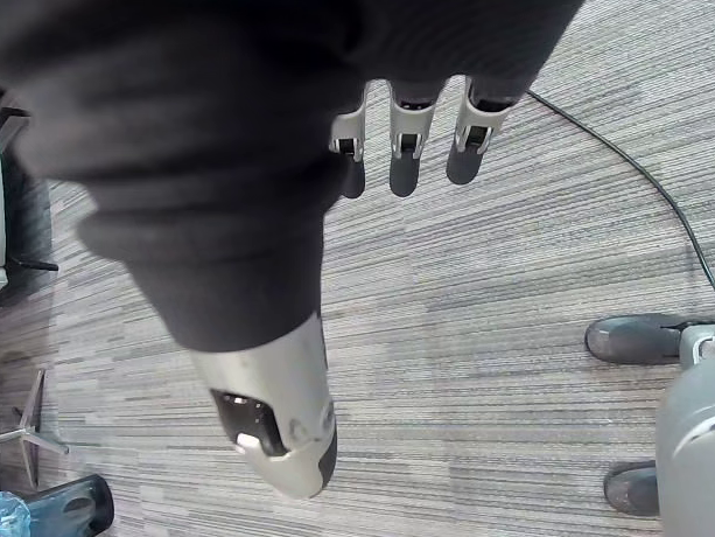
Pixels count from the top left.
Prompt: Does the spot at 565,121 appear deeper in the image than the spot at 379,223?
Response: no

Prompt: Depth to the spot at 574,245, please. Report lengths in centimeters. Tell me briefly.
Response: The spot at 574,245 sits about 52 centimetres away.

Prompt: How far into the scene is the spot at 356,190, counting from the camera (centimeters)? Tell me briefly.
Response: 20 centimetres or so.

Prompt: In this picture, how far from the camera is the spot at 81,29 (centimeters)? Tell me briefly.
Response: The camera is 3 centimetres from the spot at 81,29.

